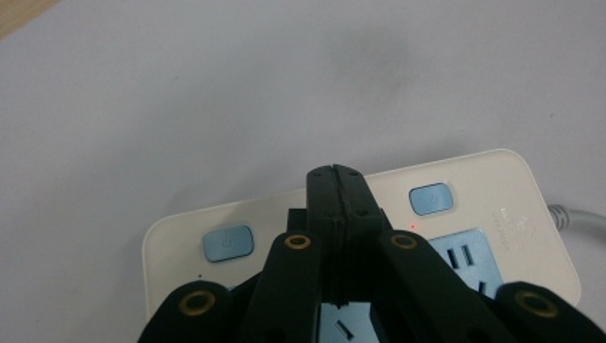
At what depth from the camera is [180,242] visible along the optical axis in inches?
4.58

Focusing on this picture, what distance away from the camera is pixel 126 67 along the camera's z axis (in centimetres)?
16.8

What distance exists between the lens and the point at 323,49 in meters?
0.18

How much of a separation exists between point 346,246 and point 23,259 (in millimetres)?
149

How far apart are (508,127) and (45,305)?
0.25 meters

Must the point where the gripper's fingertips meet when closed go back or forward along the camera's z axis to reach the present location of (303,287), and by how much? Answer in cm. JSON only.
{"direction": "back", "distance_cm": 5.5}

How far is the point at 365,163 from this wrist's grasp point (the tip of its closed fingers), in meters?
0.06

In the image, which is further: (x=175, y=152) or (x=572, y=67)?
(x=572, y=67)

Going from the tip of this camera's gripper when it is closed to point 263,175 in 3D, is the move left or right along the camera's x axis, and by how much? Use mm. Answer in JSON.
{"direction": "left", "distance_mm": 30}

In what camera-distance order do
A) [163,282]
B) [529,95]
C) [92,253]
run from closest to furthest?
1. [163,282]
2. [92,253]
3. [529,95]

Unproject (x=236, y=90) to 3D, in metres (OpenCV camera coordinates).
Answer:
(-0.035, -0.044, 0.169)

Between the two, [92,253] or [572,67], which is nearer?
[92,253]

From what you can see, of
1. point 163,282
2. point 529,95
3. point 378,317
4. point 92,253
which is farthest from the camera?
point 529,95

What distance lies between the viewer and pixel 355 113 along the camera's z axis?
6.69 inches

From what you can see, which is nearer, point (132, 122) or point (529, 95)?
point (132, 122)

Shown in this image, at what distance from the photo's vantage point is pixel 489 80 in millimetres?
183

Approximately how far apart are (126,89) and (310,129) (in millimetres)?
101

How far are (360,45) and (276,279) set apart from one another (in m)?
0.16

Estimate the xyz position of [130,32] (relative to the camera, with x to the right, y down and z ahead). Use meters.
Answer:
(-0.097, -0.079, 0.175)

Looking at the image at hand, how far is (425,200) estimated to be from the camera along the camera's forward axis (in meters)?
0.13

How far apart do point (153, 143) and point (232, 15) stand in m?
0.09

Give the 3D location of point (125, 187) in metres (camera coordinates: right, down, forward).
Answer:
(-0.086, 0.008, 0.149)

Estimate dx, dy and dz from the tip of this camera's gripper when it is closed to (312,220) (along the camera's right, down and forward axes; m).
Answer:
(-0.008, 0.006, -0.034)

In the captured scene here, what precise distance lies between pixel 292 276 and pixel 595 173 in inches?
7.76

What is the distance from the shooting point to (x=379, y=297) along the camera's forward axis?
0.07 metres

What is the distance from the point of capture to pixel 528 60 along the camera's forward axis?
7.44 inches

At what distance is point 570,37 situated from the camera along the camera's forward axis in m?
0.20
